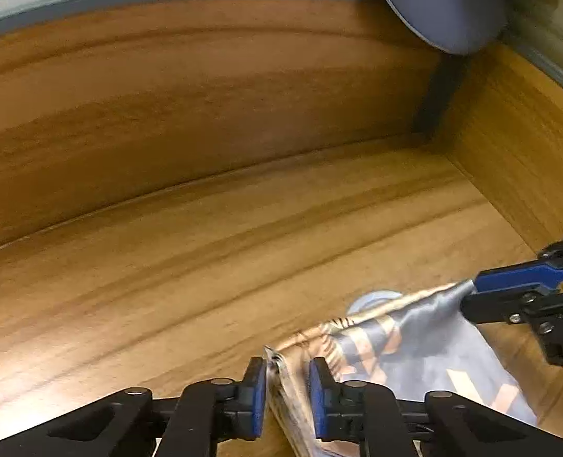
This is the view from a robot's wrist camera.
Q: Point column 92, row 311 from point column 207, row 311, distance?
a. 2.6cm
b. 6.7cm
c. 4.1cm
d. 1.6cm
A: b
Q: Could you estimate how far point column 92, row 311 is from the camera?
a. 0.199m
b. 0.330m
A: a
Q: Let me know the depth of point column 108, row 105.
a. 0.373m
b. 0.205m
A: b
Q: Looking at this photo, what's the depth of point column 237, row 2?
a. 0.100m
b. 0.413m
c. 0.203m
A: c
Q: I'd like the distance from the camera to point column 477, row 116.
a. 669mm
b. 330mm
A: b
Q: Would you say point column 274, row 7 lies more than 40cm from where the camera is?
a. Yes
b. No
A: b
